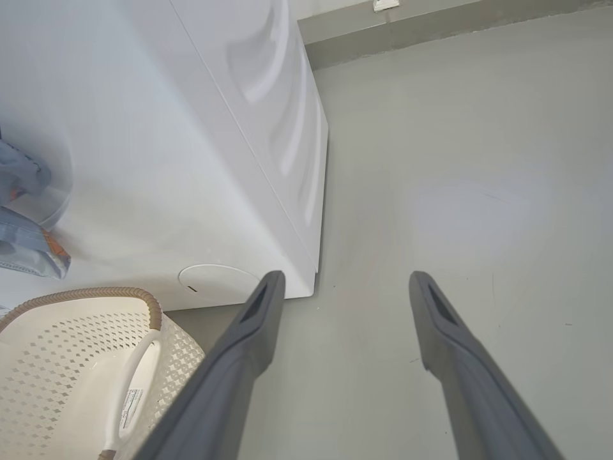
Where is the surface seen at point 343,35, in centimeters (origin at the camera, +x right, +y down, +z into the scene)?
(9.5, -50.2, 78.9)

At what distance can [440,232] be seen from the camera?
1.449 feet

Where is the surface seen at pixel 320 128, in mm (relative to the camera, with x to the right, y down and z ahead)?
(28, -190, 584)

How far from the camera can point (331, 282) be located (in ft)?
1.502

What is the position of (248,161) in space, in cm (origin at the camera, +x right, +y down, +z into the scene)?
(-5.3, -6.4, 29.6)

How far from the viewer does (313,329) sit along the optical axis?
42.7 cm

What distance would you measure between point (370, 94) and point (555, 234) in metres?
0.496

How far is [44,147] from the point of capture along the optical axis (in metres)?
0.277

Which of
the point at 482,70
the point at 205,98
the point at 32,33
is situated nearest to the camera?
the point at 32,33

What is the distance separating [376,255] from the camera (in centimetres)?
45.7

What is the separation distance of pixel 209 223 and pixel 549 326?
38.9cm

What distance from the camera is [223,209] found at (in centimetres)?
29.7

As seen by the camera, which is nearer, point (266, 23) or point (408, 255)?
point (266, 23)

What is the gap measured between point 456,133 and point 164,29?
0.503m

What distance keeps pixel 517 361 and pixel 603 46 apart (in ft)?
2.229

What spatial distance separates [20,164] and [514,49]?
33.96 inches

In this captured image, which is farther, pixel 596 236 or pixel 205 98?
pixel 596 236

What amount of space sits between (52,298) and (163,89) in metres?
0.377

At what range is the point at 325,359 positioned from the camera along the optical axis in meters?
0.399

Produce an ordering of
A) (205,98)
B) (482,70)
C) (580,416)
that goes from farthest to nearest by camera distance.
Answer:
(482,70), (580,416), (205,98)

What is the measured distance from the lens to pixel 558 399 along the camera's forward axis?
288 millimetres

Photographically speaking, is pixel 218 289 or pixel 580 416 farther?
pixel 218 289

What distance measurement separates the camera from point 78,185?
286 mm
